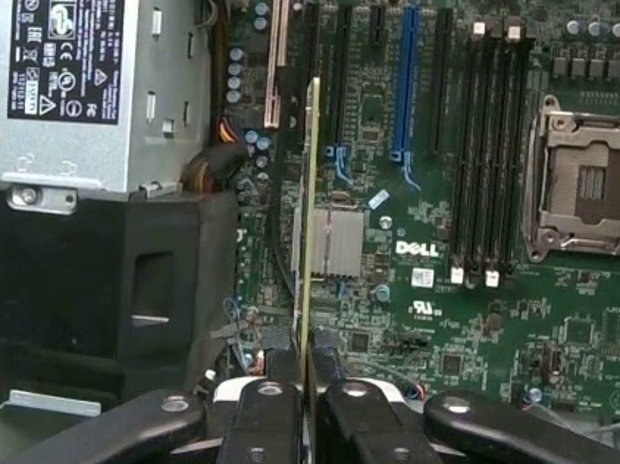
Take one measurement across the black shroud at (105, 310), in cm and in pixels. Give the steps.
Actual span ≈ 9.4 cm
Opposite edges: (102, 403), (109, 194)
Span in the image = √((109 - 102)² + (403 - 194)²) = 209 px
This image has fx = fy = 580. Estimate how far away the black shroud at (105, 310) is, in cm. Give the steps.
Distance = focal length · actual span / span in the image = 580 · 9.4 / 209 = 26.1 cm
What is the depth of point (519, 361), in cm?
36.1
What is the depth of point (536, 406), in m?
0.36
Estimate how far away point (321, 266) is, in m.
0.37
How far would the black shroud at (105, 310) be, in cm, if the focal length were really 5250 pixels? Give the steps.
Distance = focal length · actual span / span in the image = 5250 · 9.4 / 209 = 236.1 cm
